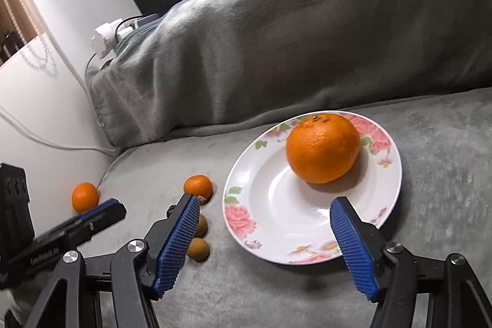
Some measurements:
Which side of the large orange at (322, 147) would I tap, left or right as seen in the image, to move it farther from the grey blanket-covered backrest at (399, 19)?
Answer:
right
With the camera turned upside down around its lens axis, which side of the grey blanket-covered backrest at (399, 19) would the large orange at (322, 147) be on, right or left?
Answer:
right
